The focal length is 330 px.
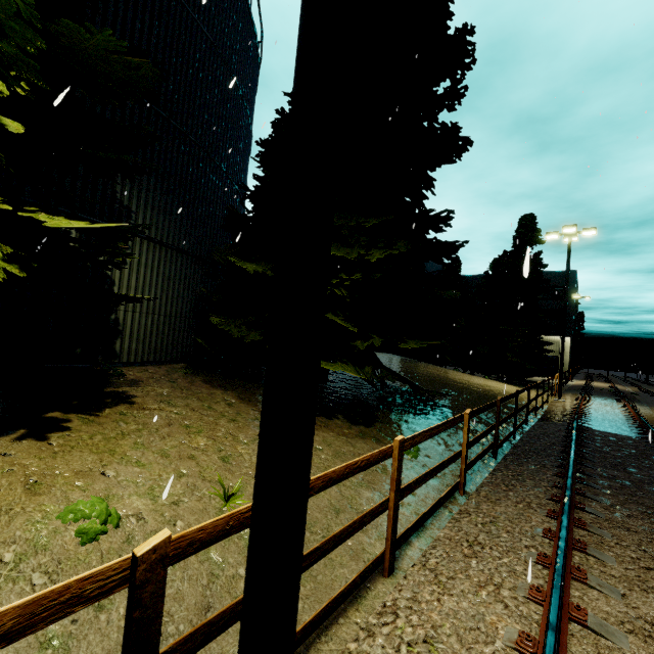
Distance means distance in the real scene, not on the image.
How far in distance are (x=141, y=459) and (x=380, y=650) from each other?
3.28m

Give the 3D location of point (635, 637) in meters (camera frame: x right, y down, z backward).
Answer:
(2.60, 2.62, -2.76)

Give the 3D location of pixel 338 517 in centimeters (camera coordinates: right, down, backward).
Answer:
(15, 247, -423)

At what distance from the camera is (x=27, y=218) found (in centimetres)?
453

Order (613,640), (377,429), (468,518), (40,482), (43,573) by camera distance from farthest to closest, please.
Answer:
1. (377,429)
2. (468,518)
3. (40,482)
4. (613,640)
5. (43,573)

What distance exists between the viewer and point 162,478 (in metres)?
3.88

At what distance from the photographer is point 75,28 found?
3195 mm

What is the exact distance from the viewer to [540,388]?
84.6 feet

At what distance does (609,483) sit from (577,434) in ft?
14.2

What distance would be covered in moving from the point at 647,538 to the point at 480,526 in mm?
2248

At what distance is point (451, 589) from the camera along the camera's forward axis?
3.19 m

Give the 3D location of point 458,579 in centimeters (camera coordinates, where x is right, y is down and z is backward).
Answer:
(133, 257, -332)

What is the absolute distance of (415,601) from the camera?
303 cm

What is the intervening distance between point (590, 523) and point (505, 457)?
10.1 ft

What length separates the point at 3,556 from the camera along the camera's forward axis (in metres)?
2.39

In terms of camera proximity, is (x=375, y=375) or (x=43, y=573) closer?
(x=43, y=573)

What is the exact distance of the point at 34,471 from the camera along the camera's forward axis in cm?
328

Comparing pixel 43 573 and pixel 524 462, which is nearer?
pixel 43 573

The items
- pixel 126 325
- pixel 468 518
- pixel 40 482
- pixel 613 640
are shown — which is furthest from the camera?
pixel 126 325

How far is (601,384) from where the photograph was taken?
1422 inches

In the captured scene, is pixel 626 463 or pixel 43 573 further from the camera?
pixel 626 463

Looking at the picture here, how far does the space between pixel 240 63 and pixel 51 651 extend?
14368 millimetres

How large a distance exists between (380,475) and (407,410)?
383 cm
